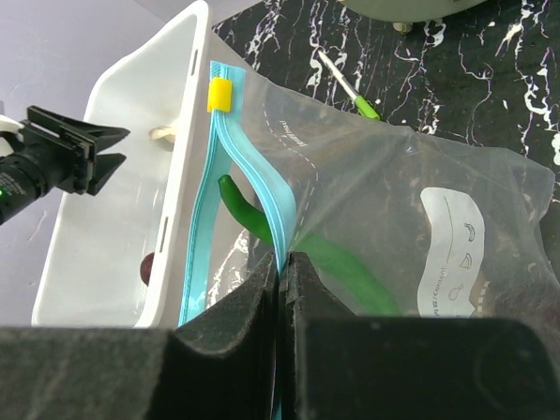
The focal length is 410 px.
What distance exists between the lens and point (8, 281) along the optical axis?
2.183 ft

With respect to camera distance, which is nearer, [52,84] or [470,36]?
[470,36]

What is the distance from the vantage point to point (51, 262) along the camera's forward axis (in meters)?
0.598

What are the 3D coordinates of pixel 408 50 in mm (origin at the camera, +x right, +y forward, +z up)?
(146, 454, 182)

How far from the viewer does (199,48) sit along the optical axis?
47.7cm

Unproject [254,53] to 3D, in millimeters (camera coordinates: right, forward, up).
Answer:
(-40, 669, 255)

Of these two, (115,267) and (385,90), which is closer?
(385,90)

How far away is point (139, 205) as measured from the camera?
71.0cm

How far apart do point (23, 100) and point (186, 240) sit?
466 millimetres

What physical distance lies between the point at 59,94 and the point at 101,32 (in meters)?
0.150

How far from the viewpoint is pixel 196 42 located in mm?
486

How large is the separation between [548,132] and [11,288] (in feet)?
2.493

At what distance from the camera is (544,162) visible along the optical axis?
321 mm

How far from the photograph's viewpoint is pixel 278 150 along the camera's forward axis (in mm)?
176

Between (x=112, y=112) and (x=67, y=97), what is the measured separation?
101 mm

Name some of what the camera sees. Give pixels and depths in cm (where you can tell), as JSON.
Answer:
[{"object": "zipper", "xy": [219, 96], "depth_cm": 17.5}, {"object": "white label", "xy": [455, 251]}]

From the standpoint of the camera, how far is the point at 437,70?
0.418 meters

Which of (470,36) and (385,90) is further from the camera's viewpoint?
(385,90)
